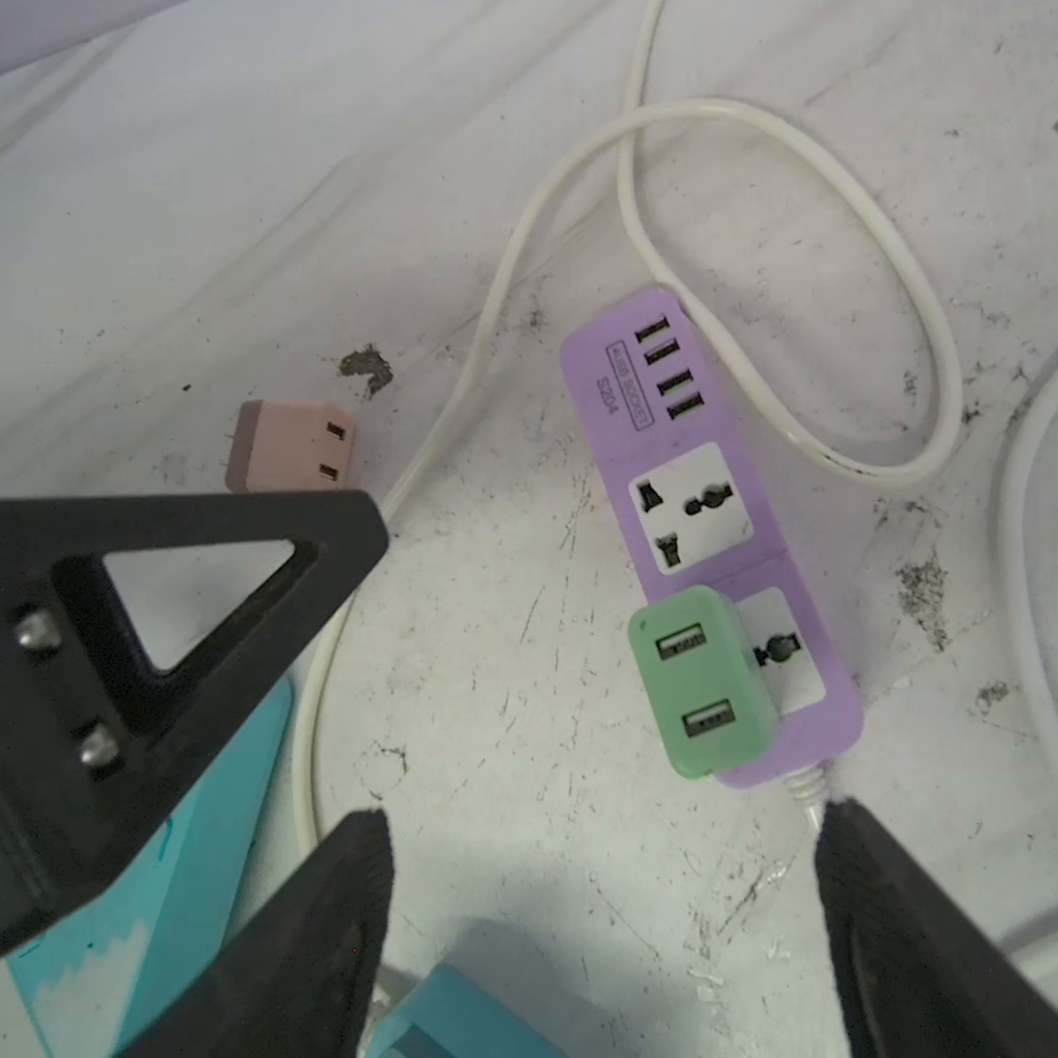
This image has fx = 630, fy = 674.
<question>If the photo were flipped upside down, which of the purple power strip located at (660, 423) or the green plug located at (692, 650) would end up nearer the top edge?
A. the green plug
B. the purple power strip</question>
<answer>A. the green plug</answer>
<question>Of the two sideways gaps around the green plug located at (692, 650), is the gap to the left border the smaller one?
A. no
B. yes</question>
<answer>A. no</answer>
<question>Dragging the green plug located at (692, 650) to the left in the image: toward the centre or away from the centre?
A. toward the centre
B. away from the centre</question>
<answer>A. toward the centre</answer>
